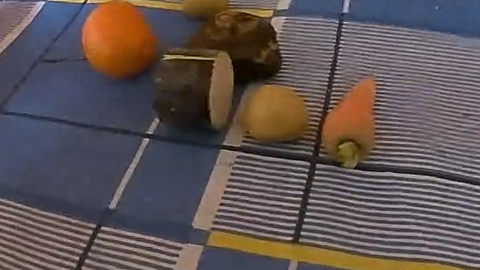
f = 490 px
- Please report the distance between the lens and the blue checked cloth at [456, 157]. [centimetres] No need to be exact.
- I'd estimate 21 centimetres.
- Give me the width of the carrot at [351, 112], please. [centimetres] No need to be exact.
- 2 centimetres wide.
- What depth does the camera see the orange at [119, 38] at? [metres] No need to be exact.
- The depth is 0.23 metres.
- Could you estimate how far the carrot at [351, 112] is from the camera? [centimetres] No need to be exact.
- Estimated at 20 centimetres.
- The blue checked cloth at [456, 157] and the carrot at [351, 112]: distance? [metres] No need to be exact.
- The distance is about 0.05 metres.
